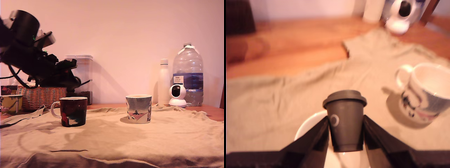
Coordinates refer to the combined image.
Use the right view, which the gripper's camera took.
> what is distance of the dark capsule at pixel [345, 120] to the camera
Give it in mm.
111mm
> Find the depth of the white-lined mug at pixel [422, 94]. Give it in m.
0.244m
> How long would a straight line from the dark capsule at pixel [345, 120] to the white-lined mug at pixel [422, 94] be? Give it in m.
0.182m
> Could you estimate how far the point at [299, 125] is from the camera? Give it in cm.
25.1cm
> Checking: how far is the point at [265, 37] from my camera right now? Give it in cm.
44.7cm
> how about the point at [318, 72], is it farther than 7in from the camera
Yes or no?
yes
